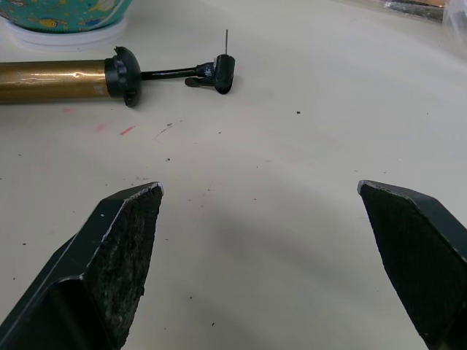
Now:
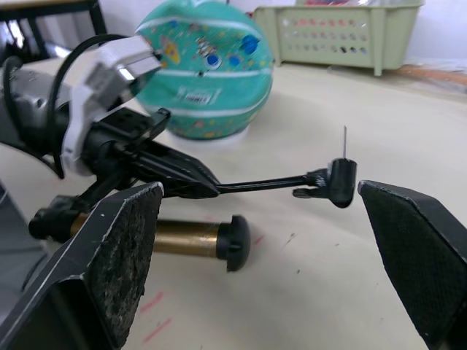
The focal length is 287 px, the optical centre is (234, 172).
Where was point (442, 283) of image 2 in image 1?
on the gripper
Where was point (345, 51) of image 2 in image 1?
out of view
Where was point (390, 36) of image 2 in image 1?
out of view
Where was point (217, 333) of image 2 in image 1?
[27, 251]
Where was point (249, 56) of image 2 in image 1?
out of view
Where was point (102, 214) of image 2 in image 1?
on the gripper
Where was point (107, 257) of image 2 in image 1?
on the gripper
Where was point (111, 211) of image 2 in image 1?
on the gripper
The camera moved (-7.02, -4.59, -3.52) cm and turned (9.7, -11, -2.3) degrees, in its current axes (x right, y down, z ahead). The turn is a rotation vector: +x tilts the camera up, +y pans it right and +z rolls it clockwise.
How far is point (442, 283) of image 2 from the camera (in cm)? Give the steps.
In image 1: it moves with the camera, so can't triangulate
Depth by eye ~ 6.2 cm
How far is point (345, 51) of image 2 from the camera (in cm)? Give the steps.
In image 1: out of view, so can't triangulate
Depth by eye ~ 52.8 cm
